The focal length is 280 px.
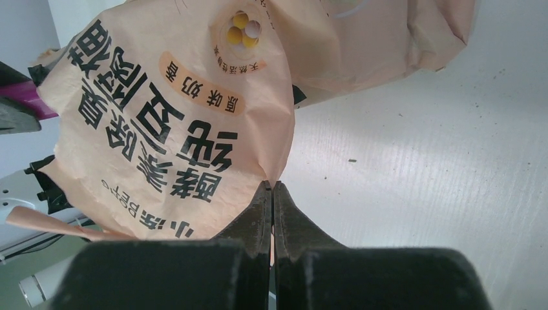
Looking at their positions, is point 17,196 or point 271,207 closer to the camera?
point 271,207

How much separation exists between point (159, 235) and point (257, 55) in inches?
4.58

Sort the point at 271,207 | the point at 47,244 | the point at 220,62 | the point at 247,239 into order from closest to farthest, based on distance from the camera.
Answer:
1. the point at 247,239
2. the point at 271,207
3. the point at 220,62
4. the point at 47,244

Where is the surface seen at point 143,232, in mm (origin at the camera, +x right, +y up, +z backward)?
(-81, -47, -169)

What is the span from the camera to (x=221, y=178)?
5.55 inches

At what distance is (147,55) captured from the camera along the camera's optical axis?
13.2 centimetres

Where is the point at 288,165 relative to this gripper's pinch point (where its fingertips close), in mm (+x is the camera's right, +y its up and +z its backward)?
(14, 6, -140)

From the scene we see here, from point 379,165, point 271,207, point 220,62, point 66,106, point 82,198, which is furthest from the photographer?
point 379,165

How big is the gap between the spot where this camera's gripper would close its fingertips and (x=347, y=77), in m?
0.07

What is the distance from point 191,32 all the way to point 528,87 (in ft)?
0.61

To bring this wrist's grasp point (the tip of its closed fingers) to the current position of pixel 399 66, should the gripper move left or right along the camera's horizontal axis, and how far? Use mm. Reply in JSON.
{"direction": "right", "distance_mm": 78}

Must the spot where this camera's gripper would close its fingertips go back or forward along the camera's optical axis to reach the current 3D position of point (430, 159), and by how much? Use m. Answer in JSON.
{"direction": "forward", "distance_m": 0.052}

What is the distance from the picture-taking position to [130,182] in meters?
0.16

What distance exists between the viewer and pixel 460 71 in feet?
0.57

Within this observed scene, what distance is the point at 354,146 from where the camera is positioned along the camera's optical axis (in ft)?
0.78

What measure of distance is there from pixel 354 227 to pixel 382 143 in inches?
3.46

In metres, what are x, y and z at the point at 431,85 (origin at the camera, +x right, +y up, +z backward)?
(0.105, 0.047, -0.187)

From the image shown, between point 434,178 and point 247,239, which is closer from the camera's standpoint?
point 247,239

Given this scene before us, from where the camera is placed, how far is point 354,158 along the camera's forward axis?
0.787ft

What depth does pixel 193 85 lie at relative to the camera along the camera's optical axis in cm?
13.0

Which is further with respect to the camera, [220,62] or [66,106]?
[66,106]

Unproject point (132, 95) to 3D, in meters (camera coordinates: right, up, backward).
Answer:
(-0.071, 0.029, -0.137)

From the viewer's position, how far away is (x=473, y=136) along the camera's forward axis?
0.18 metres

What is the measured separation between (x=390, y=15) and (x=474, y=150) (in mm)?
103

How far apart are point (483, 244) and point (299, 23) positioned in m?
0.20

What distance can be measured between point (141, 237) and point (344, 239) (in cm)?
18.4

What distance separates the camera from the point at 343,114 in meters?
0.23
